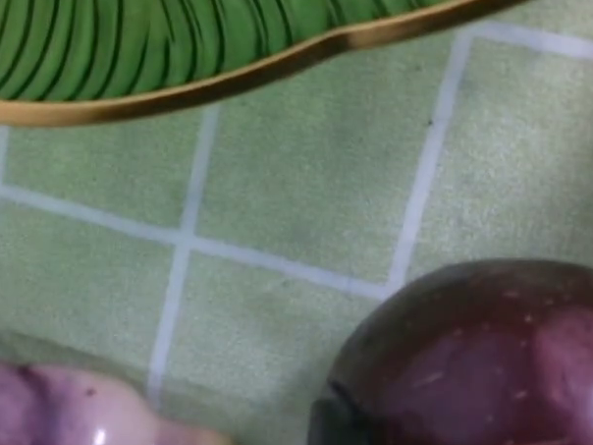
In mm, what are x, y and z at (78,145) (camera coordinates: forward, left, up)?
(168, 42, 15)

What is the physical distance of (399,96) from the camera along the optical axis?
6.21 inches

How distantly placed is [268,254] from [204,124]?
27mm

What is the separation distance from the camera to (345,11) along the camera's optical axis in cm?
12.9

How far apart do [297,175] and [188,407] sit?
5.1cm

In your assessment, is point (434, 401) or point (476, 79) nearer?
point (434, 401)

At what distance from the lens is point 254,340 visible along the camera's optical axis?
0.552 ft

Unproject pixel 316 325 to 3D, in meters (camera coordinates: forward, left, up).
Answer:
(0.166, -0.004, -0.019)

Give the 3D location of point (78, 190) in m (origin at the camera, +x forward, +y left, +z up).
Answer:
(0.170, 0.042, 0.006)

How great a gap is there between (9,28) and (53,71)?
0.011 meters

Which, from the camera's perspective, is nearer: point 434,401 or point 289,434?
point 434,401

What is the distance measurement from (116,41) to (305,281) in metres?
0.058

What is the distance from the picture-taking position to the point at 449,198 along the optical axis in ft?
0.520

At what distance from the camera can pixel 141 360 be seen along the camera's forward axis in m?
0.173

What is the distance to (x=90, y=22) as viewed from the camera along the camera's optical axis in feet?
0.441

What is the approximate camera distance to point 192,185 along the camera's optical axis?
166 mm

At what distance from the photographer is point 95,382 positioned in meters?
0.154

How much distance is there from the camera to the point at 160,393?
0.568ft

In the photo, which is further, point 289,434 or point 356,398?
point 289,434

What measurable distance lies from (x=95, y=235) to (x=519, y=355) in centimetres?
8.9

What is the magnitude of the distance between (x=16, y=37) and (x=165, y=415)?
0.079 meters
